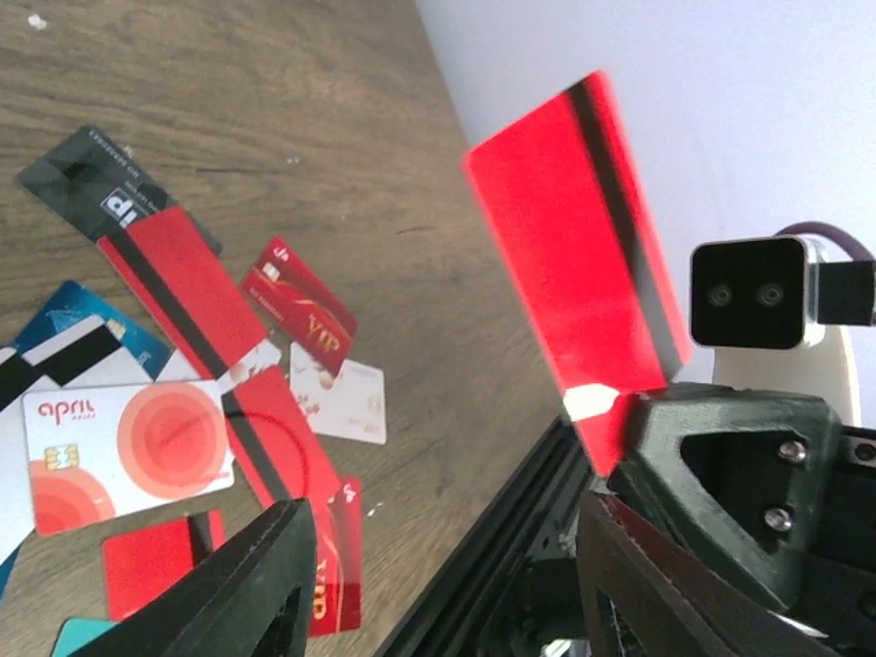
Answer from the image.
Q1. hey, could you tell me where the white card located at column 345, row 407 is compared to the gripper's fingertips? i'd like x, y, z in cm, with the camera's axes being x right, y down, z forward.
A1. -6.5, 1.4, 25.7

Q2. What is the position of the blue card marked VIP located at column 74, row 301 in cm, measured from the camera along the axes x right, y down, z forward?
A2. -16.0, -1.4, 23.0

